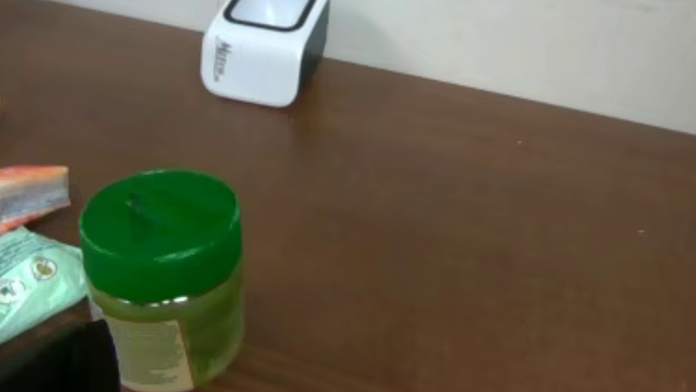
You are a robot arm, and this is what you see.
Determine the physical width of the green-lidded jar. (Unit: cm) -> Around 6.1 centimetres across.
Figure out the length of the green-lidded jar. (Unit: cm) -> It comes to about 10.0 centimetres.
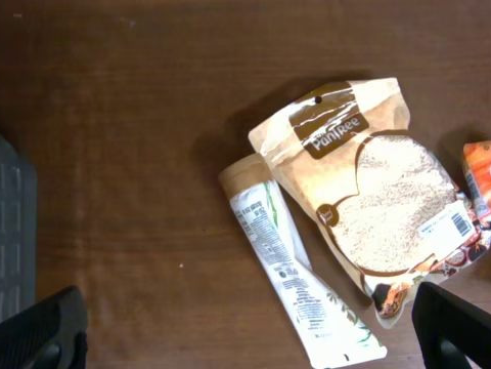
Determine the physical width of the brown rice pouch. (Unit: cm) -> Around 13.0 centimetres across.
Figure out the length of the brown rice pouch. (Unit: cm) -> It comes to about 22.4 centimetres.
